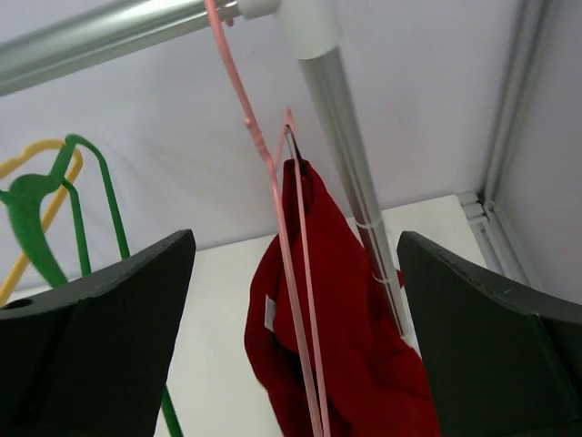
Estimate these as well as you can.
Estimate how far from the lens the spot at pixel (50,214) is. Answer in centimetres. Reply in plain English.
That's 57.5 centimetres.
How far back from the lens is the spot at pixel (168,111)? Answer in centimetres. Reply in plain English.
46.9 centimetres from the camera.
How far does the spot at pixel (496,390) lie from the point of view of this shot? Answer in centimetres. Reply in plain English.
7.9 centimetres from the camera.
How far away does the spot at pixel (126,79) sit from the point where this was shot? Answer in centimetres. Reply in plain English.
Looks like 43.2 centimetres.
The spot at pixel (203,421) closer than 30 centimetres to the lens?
No
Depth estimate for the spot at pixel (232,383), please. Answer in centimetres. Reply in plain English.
Its depth is about 63.8 centimetres.
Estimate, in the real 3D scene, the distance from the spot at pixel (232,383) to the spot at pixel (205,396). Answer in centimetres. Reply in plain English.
Roughly 5.2 centimetres.
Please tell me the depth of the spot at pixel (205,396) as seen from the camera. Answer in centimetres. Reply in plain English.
Roughly 63.6 centimetres.
